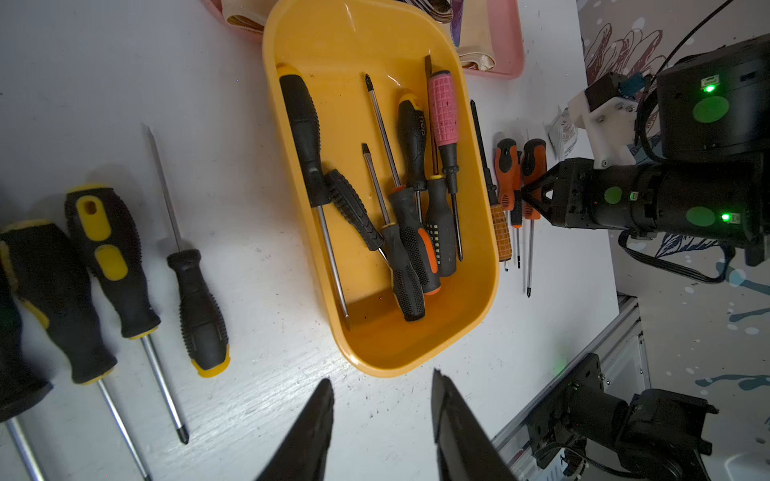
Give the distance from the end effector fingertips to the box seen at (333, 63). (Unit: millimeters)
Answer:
234mm
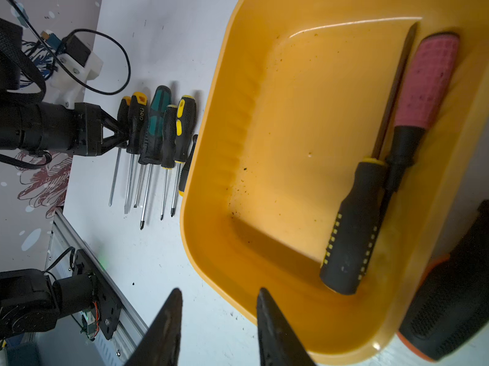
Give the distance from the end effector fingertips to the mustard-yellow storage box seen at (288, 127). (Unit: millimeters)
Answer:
161mm
